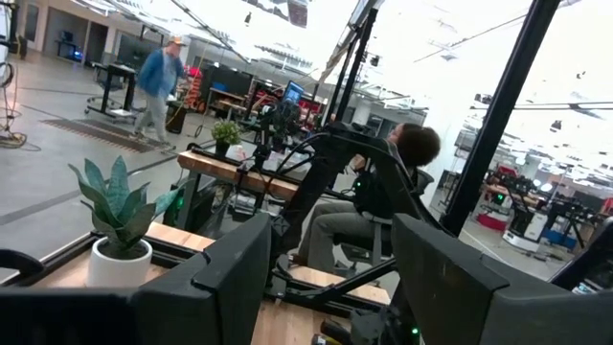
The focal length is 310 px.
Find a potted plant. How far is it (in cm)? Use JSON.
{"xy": [224, 132], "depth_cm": 195.5}
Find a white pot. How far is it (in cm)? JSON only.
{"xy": [111, 273], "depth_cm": 54.7}
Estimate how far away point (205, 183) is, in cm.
205.7
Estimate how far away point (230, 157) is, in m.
1.941
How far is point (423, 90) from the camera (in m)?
4.815
